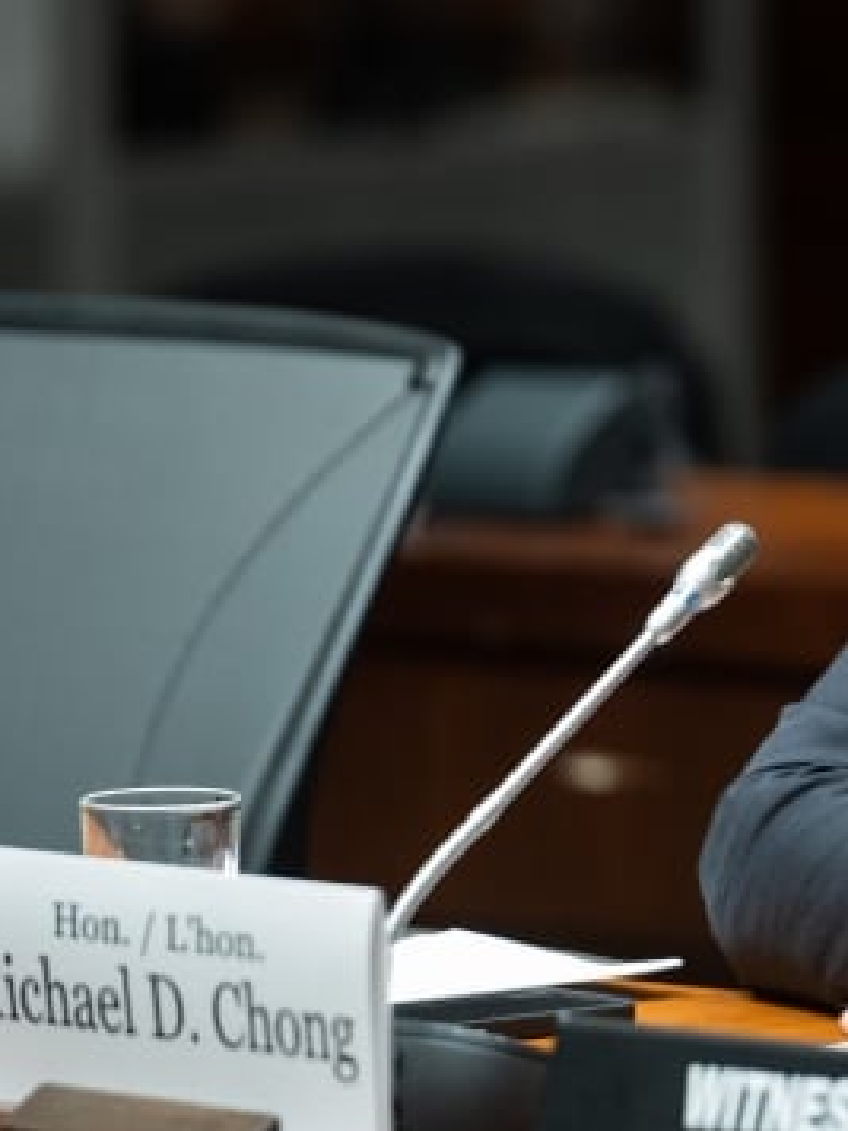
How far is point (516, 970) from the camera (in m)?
6.710
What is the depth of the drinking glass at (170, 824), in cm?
652.1
